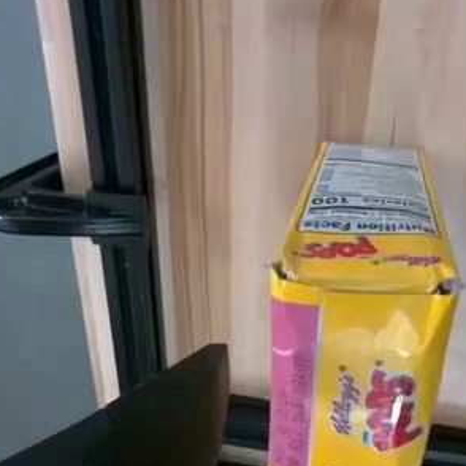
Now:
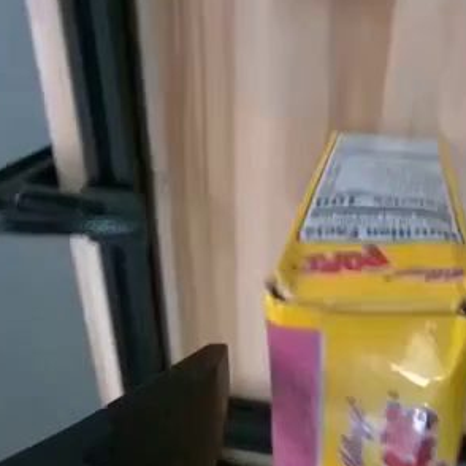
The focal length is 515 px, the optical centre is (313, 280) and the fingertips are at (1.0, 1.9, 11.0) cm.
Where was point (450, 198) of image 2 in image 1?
[429, 201]
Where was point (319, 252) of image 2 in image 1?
[317, 242]
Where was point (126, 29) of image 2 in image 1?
[132, 42]
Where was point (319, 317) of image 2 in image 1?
[317, 294]
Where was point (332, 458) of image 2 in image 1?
[322, 422]
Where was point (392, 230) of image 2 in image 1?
[379, 225]
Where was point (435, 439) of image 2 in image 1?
[413, 404]
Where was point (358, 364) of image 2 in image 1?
[349, 336]
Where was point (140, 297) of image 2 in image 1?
[139, 298]
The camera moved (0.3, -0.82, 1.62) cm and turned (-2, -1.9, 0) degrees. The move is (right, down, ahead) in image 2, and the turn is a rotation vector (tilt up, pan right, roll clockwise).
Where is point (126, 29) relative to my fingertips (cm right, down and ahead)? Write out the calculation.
In image 1: (132, 42)
Lens distortion: small
With the camera's turn undone = (132, 42) rotated by (2, 1.9, 0) degrees = (148, 23)
Parallax in x = 148 - 126 = 22 px
Pixels from centre = 148 - 313 = -165 px
Depth = (focal length * move right - pixels from centre * move ahead) / parallax = (515 * 0.3 - (-165) * 1.62) / 22 = (154.5 - (-267.3)) / 22 = 421.8 / 22 = 19.2 cm
Right of the camera = (x - centre x) * depth / focal length = (126 - 313) * 19.2 / 515 = -7.0 cm
Down from the camera = (y - centre y) * depth / focal length = (29 - 280) * 19.2 / 515 = -9.4 cm
From the fingertips = (right, down, depth) - fingertips = (-7.0, -9.4, 19.2) - (1.0, 1.9, 11.0) = (-8.0, -11.3, 8.2) cm
Is that point where the fingertips would close? no
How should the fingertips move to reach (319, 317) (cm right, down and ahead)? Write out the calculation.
In image 1: (317, 294)
Lens distortion: small
With the camera's turn undone = (317, 294) rotated by (2, 1.9, 0) degrees = (334, 276)
Parallax in y = 276 - 317 = -41 px
Pixels from centre = 276 - 280 = -4 px
Depth = (focal length * move down - pixels from centre * move ahead) / parallax = (515 * (-0.82) - (-4) * 1.62) / (-41) = (-422.3 - (-6.48)) / (-41) = -415.82 / (-41) = 10.1 cm
Right of the camera = (x - centre x) * depth / focal length = (319 - 313) * 10.1 / 515 = 0.1 cm
Down from the camera = (y - centre y) * depth / focal length = (317 - 280) * 10.1 / 515 = 0.7 cm
From the fingertips = (right, down, depth) - fingertips = (0.1, 0.7, 10.1) - (1.0, 1.9, 11.0) = (-0.9, -1.2, -0.9) cm
Is that point where the fingertips would close? maybe
